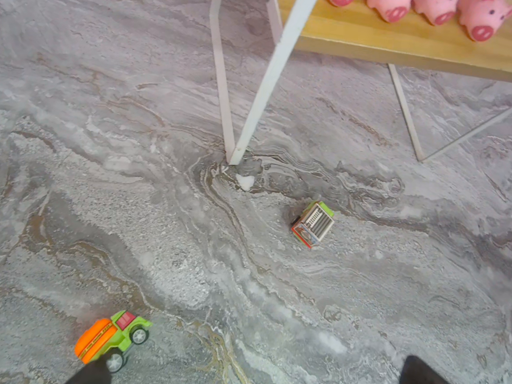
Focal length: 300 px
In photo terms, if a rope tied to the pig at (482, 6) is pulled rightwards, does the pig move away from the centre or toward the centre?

away from the centre

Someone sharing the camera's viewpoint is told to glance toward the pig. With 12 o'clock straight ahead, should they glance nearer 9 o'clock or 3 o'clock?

3 o'clock

